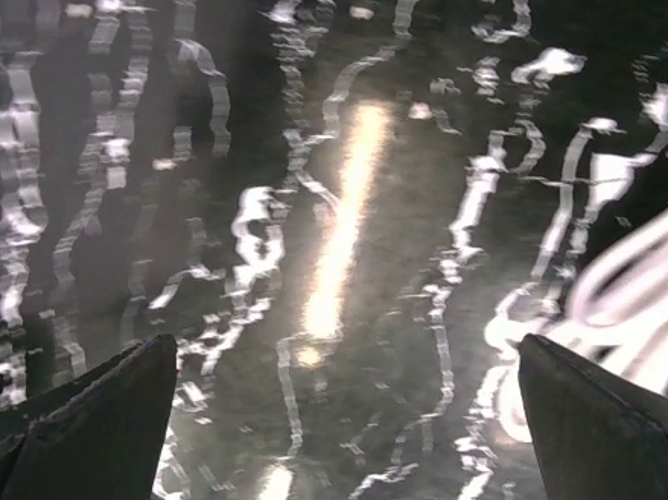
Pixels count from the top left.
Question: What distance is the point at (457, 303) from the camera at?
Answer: Approx. 26.0 cm

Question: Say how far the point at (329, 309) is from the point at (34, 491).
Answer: Approx. 20.7 cm

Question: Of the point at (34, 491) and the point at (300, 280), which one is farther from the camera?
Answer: The point at (300, 280)

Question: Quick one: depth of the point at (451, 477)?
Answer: Approx. 27.7 cm

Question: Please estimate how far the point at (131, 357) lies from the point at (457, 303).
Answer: Approx. 16.6 cm

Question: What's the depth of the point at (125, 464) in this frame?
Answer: Approx. 11.5 cm

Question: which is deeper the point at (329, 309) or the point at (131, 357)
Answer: The point at (329, 309)

